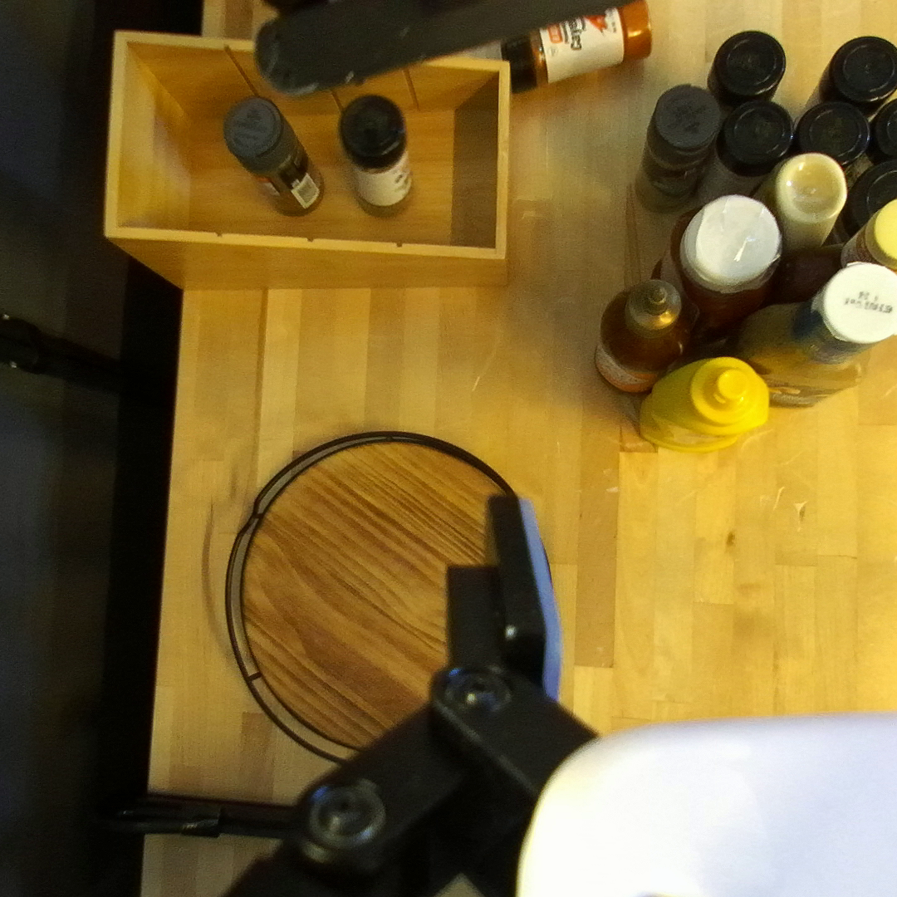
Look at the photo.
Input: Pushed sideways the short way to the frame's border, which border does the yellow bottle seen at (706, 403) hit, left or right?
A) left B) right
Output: B
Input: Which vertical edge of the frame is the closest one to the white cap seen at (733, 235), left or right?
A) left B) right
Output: B
